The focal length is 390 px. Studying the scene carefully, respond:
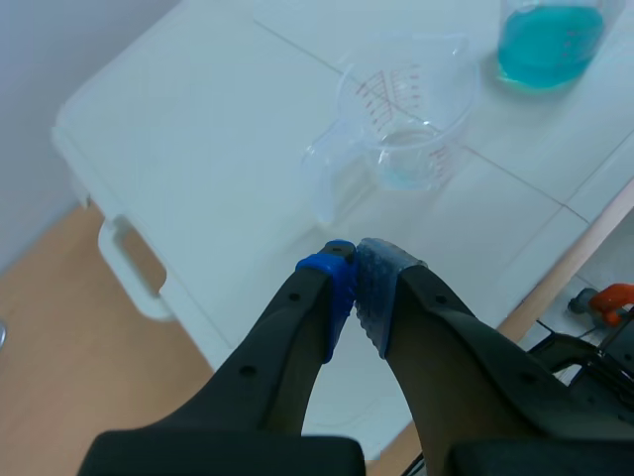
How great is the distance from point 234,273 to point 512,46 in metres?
0.29

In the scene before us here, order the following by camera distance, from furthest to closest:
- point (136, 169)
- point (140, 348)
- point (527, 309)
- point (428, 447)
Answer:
point (140, 348) > point (136, 169) > point (527, 309) > point (428, 447)

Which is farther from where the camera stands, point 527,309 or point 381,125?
point 381,125

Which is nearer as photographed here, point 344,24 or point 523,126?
point 523,126

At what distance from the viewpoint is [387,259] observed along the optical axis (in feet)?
0.37

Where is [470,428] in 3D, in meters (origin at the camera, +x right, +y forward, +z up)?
(0.028, 0.072, -0.034)

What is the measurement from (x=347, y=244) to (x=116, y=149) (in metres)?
0.41

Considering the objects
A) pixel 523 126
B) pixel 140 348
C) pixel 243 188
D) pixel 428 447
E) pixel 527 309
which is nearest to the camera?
pixel 428 447

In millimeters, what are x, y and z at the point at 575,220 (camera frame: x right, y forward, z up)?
(184, 279, 18)

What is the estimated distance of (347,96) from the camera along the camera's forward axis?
38.1 centimetres

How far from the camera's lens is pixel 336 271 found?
0.11m

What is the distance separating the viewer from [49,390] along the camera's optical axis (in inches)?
23.67

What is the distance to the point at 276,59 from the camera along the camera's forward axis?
1.412 feet

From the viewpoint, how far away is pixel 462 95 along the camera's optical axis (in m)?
0.35

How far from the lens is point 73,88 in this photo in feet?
2.03

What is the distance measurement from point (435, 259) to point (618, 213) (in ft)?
0.46

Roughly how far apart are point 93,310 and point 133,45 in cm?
41.1

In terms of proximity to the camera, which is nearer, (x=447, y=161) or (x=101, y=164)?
(x=447, y=161)

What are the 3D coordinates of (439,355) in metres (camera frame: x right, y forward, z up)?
(0.026, 0.083, -0.024)

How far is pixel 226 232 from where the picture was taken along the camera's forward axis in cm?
35.7

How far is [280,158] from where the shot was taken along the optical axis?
1.227 ft

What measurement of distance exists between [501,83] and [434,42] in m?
0.08

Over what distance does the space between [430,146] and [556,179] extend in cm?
10.0
